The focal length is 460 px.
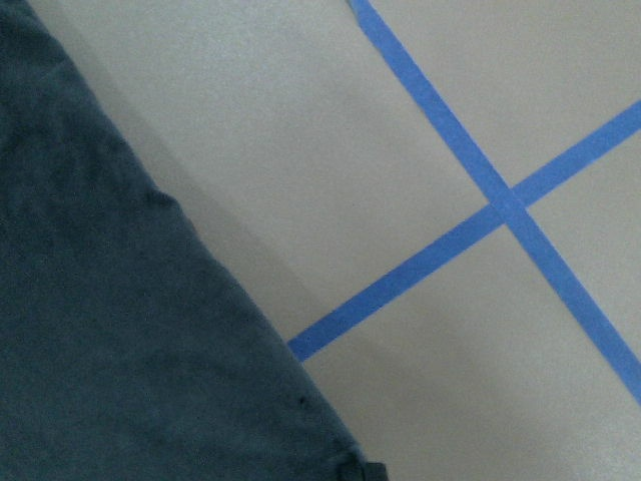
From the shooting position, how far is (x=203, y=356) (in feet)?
0.586

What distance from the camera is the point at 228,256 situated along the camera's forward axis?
19.6 cm

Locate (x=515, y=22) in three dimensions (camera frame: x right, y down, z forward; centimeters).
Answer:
(8.4, -9.4, 20.0)

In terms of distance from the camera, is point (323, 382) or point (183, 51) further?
point (183, 51)

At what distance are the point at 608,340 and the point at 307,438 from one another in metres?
0.123

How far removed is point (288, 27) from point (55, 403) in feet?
0.608

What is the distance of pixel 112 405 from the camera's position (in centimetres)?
18.0

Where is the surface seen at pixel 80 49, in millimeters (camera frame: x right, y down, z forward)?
(-111, -87, 212)

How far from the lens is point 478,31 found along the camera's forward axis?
20.1cm

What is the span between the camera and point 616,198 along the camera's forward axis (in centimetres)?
18.8

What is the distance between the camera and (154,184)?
19.4 cm

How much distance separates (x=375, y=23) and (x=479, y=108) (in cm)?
5.9

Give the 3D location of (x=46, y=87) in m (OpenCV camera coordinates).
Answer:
(-0.117, -0.064, 0.196)

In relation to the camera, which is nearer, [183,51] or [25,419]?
[25,419]

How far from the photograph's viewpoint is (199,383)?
17.8 cm

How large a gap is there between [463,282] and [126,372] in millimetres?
138

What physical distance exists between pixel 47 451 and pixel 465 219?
0.191 metres

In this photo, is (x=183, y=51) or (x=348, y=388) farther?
(x=183, y=51)

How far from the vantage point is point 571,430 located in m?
0.178

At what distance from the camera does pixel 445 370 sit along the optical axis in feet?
0.604
